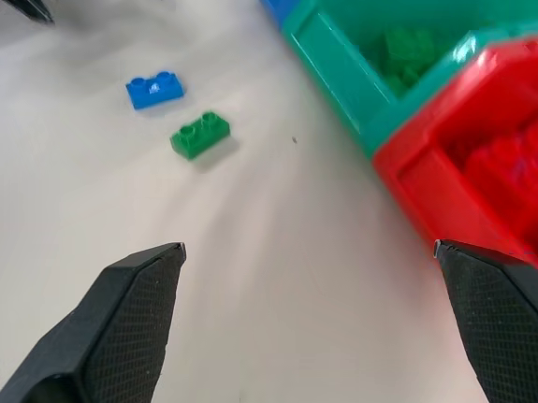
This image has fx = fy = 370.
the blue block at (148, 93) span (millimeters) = 31
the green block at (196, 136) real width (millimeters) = 16
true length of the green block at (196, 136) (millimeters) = 33
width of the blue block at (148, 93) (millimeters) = 16
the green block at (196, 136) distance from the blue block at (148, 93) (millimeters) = 49
